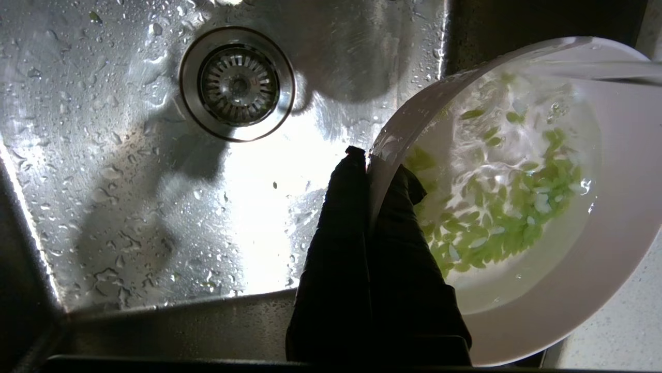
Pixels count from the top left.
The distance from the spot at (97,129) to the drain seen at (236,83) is 14.9 centimetres.
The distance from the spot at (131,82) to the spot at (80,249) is 20.5 centimetres.
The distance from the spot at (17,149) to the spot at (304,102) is 29.3 centimetres.
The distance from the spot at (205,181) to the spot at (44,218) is 17.5 centimetres.
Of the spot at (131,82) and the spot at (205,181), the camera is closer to the spot at (131,82).
